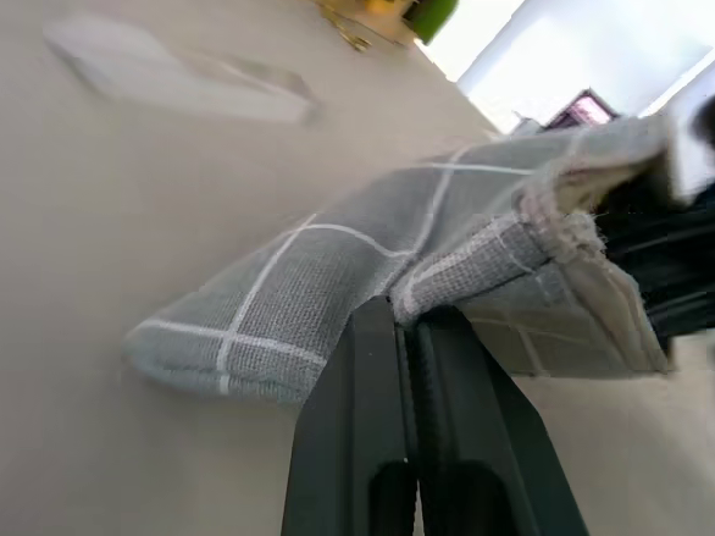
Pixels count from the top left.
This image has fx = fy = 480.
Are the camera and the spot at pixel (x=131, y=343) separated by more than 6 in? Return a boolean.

False

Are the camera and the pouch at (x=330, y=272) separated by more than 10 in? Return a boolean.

False

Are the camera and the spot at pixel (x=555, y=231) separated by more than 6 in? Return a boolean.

False

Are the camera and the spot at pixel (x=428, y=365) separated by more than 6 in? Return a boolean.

False

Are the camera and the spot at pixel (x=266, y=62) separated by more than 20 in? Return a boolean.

False

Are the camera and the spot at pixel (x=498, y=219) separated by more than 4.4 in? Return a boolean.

False

